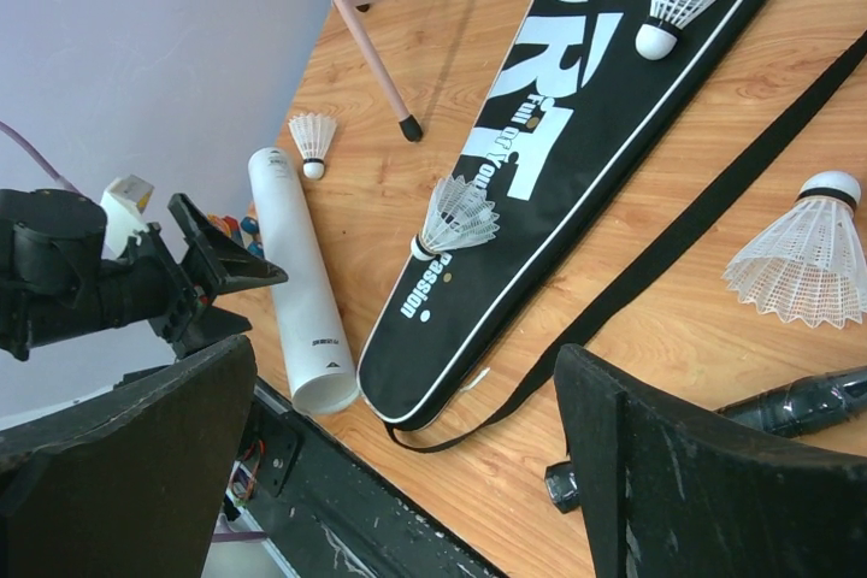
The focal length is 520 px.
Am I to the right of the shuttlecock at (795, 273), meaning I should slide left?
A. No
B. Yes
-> A. No
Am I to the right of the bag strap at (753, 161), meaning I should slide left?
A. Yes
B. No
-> B. No
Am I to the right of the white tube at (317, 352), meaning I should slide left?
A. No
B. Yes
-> B. Yes
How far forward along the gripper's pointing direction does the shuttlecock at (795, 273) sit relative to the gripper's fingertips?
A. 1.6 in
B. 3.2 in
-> B. 3.2 in
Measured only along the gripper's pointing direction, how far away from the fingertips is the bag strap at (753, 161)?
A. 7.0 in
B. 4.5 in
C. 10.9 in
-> A. 7.0 in
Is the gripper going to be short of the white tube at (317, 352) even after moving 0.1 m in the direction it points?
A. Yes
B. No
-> A. Yes
